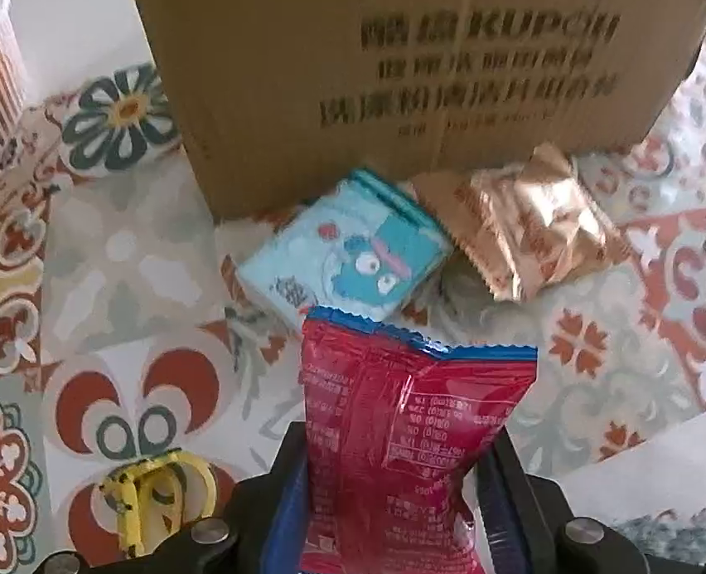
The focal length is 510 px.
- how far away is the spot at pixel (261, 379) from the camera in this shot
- 0.196 meters
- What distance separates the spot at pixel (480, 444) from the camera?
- 0.099 meters
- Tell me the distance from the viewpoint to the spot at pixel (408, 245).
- 0.191 meters
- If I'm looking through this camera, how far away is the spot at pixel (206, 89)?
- 0.159 meters
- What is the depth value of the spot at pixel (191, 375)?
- 0.197 meters
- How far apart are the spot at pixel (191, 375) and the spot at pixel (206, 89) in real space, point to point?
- 0.110 meters
